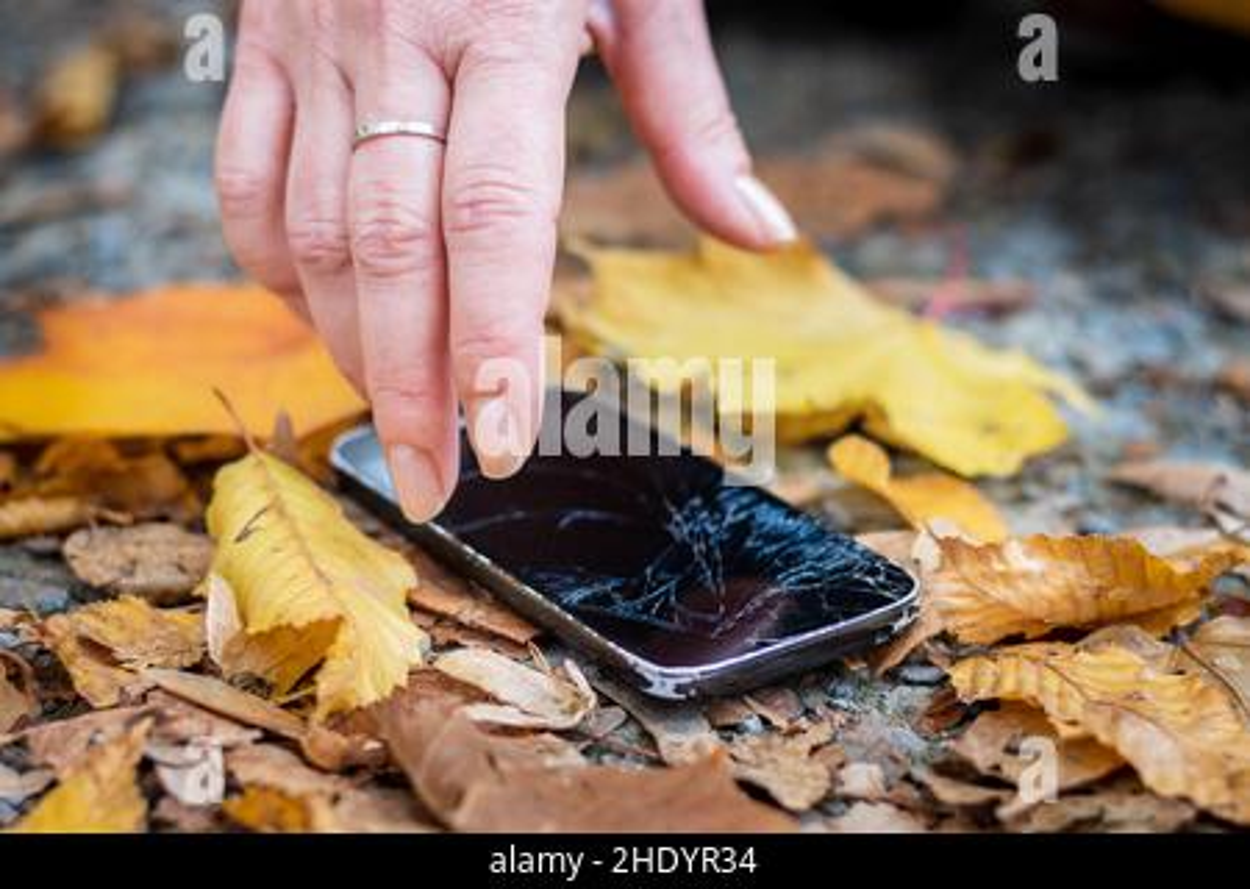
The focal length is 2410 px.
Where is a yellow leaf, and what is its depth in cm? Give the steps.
Position in the image: (820, 354)
Endpoints: (559, 298), (1065, 426)
Size in the image = sqrt((1065 - 559)^2 + (426 - 298)^2) = 522 px
Actual size ≈ 11.3 cm
Depth = focal length * actual size / size in the image = 2410 * 11.3 / 522 = 52.2 cm
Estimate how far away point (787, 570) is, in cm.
42.2
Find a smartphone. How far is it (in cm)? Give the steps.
Position in the image: (654, 559)
Endpoints: (337, 470), (904, 626)
Size in the image = sqrt((904 - 337)^2 + (626 - 470)^2) = 588 px
Actual size ≈ 10.4 cm
Depth = focal length * actual size / size in the image = 2410 * 10.4 / 588 = 42.6 cm
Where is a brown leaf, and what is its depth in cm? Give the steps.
Position in the image: (554, 793)
Endpoints: (393, 754), (790, 826)
Size in the image = sqrt((790 - 393)^2 + (826 - 754)^2) = 403 px
Actual size ≈ 6.2 cm
Depth = focal length * actual size / size in the image = 2410 * 6.2 / 403 = 37.1 cm
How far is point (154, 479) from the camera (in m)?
0.476
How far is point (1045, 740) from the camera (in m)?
0.392
